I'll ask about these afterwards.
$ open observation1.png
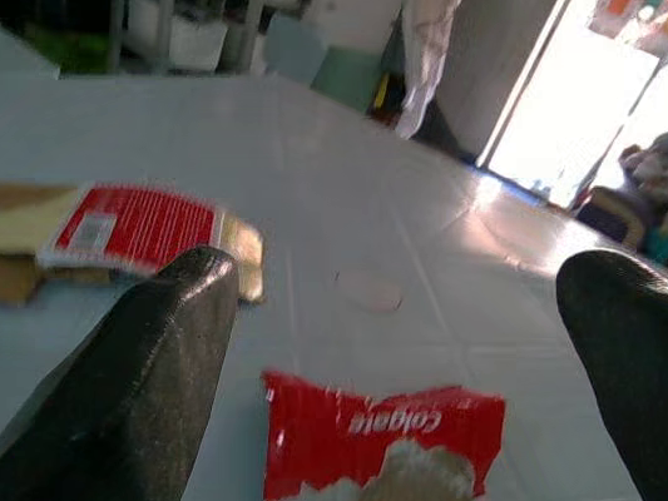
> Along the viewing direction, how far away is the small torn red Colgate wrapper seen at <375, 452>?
21.5 centimeters, roughly.
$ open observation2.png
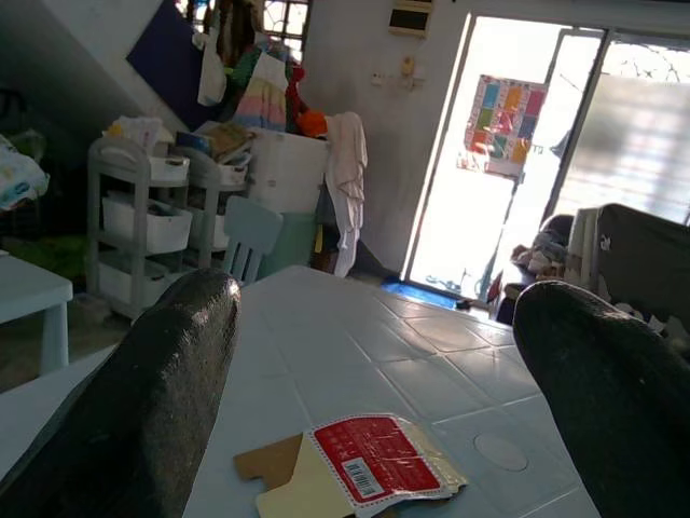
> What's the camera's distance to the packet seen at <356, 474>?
Approximately 30.6 centimeters.
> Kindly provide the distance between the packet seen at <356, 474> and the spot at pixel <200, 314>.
They're about 27.1 centimeters apart.
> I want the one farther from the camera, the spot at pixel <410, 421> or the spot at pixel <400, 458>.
The spot at pixel <410, 421>.
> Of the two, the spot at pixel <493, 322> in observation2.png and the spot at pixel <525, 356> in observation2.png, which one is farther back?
I think the spot at pixel <493, 322> in observation2.png.
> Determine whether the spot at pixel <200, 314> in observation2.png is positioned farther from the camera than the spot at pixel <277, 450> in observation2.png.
No.
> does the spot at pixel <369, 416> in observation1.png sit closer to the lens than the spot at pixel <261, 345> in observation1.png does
Yes.
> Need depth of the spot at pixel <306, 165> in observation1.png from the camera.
Depth: 52.6 centimeters.
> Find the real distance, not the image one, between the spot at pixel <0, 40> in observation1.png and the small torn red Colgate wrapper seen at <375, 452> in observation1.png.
Roughly 138.6 centimeters.
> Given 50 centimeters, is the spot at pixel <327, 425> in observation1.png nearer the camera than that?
Yes.
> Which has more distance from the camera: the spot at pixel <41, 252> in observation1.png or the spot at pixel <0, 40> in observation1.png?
I'd go with the spot at pixel <0, 40> in observation1.png.
